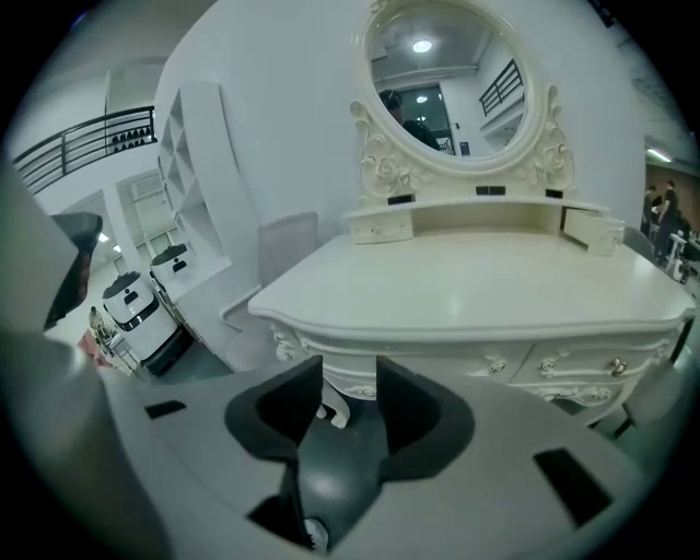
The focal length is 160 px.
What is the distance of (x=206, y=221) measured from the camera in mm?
1108

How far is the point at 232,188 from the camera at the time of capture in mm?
731

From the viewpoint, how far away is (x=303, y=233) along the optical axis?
666mm

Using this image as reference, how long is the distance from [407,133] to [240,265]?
0.952 meters

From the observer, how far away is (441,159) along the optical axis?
0.355 metres

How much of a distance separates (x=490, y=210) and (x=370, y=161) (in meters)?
0.365

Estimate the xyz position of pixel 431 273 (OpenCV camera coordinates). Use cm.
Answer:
(13.2, -0.5, 24.8)

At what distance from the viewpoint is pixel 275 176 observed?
66.2 cm

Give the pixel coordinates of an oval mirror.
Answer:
(453, 82)

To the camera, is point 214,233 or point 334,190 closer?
point 334,190

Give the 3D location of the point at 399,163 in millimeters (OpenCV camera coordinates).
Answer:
(143, -323, 404)

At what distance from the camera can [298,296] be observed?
28.7cm

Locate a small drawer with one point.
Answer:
(596, 228)

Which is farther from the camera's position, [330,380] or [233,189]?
[233,189]

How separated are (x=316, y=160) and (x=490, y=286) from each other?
0.662 m

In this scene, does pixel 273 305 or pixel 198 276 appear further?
pixel 198 276

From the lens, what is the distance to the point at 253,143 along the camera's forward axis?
615 millimetres

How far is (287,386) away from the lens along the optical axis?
0.217 ft

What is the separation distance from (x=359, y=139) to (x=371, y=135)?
5.2 centimetres
